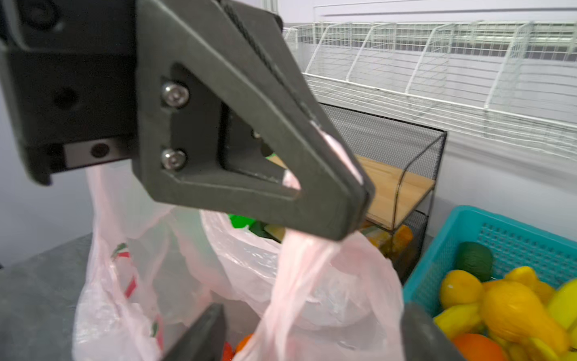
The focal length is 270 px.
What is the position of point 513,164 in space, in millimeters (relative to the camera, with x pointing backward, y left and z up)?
(-446, -399, 26)

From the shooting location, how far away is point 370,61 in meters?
0.586

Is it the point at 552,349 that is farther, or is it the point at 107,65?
the point at 552,349

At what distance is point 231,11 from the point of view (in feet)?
0.298

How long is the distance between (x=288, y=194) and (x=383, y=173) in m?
0.437

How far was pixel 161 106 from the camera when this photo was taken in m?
0.087

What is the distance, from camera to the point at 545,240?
411 millimetres

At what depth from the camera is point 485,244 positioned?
47.1 centimetres

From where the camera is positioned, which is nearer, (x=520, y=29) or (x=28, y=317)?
(x=520, y=29)

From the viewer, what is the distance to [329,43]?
2.169 ft

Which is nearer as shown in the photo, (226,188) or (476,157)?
(226,188)

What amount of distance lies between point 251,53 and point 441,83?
526 millimetres

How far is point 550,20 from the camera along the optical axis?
334 millimetres

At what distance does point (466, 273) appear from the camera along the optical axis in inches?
16.40

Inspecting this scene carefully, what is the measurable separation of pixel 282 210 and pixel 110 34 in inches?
2.65

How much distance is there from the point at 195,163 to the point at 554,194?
56.9 centimetres

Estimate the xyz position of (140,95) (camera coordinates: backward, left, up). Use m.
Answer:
(-0.091, 0.047, 0.026)

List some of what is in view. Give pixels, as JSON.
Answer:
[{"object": "pink bag", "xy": [298, 287]}]
